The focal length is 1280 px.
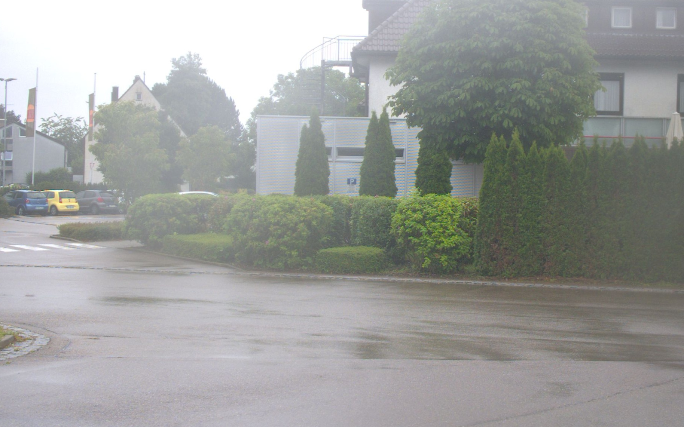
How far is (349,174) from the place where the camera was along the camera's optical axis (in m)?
42.8

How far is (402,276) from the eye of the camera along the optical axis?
2755 centimetres

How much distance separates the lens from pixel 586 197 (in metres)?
26.4

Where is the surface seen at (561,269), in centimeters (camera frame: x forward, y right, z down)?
(2663, 455, 115)

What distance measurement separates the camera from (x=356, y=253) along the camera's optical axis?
2801 cm

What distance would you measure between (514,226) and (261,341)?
13760 millimetres

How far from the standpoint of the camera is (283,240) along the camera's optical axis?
93.7 ft

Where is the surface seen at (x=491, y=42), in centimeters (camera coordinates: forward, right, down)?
(3051, 356, -406)

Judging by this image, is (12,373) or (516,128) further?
(516,128)

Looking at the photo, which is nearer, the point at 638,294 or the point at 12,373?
the point at 12,373

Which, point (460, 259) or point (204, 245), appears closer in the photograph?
point (460, 259)

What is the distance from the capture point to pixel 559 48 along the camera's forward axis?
30.7 meters

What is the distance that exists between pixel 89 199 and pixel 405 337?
61065 mm

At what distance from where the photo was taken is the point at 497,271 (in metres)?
27.0

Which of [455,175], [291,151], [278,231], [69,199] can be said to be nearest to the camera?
[278,231]

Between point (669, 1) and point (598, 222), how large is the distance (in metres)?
23.5

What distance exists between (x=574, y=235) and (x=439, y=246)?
9.29ft

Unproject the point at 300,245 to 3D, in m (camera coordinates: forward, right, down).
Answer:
(28.55, -0.92, 0.70)

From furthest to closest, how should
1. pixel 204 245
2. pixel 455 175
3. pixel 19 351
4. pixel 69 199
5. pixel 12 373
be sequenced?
pixel 69 199, pixel 455 175, pixel 204 245, pixel 19 351, pixel 12 373

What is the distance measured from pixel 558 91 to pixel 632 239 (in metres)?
5.82

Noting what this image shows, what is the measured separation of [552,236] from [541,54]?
5.78 metres

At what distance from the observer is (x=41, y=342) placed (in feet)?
44.6

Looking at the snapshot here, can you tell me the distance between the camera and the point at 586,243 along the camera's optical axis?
1039 inches
